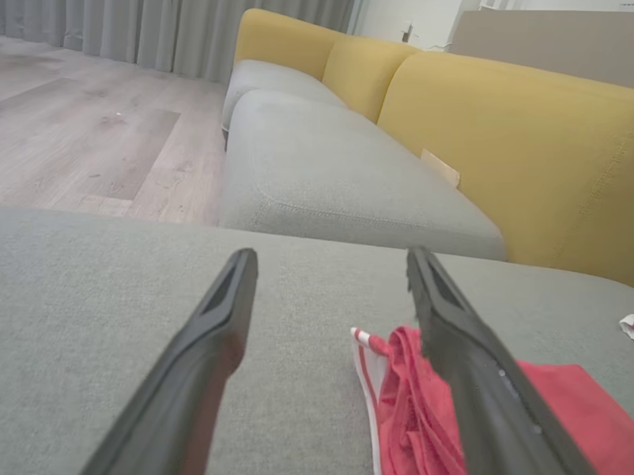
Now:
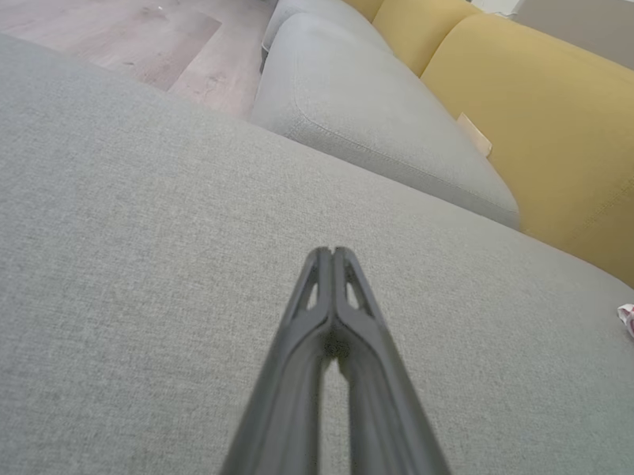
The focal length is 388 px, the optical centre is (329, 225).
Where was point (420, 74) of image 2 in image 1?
[376, 121]
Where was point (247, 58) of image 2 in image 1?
[210, 141]
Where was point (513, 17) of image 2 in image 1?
[449, 48]
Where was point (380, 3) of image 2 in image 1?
[325, 61]
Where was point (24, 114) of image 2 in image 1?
out of view
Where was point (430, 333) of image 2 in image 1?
hidden
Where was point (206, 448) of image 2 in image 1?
out of view
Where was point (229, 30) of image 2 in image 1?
[189, 118]
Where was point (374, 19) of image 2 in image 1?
[322, 77]
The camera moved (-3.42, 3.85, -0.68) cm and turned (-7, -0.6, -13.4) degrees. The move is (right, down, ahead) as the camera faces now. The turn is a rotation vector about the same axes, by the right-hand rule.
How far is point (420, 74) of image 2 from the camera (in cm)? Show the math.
Same point in image 1: (376, 121)
Lens distortion: small
With the camera's turn undone = (376, 121) rotated by (7, 0.6, 13.4) degrees = (411, 83)
Shift in x = 411 - 420 = -9 px, too small to triangulate
Depth by eye ≈ 169.9 cm
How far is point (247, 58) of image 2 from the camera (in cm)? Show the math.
Same point in image 1: (210, 141)
Lens distortion: small
With the camera's turn undone = (210, 141) rotated by (7, 0.6, 13.4) degrees = (239, 64)
Shift in x = 239 - 247 = -8 px, too small to triangulate
Depth by eye ≈ 188.1 cm
